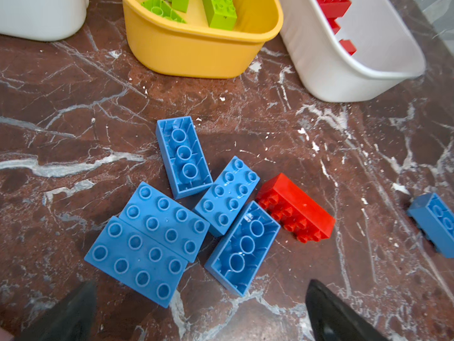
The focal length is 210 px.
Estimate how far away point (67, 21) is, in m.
0.195
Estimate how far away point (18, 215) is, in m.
0.153
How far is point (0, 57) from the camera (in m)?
0.189
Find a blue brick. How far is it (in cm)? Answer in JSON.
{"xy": [185, 162], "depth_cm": 18.4}
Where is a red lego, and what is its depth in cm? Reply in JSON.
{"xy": [286, 202], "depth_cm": 18.6}
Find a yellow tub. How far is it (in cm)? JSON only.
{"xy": [191, 50], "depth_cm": 19.6}
